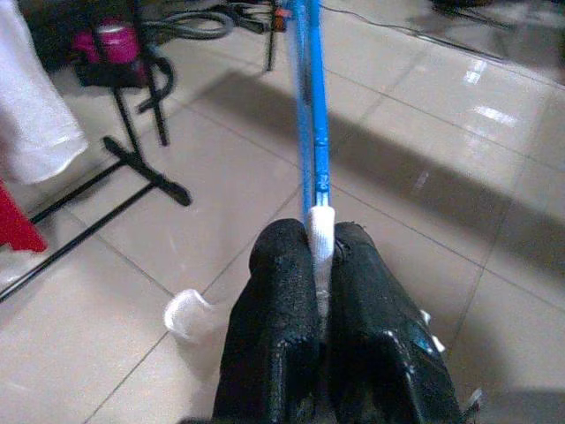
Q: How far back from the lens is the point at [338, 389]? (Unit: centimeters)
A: 6.5 centimeters
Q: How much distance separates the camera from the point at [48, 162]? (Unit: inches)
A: 29.0 inches
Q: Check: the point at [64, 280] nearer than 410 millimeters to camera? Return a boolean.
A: false
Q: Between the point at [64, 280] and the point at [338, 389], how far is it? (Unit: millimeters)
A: 965 millimeters
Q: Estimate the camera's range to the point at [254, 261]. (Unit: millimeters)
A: 76 millimeters
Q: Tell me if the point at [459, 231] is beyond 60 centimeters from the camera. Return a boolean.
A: true
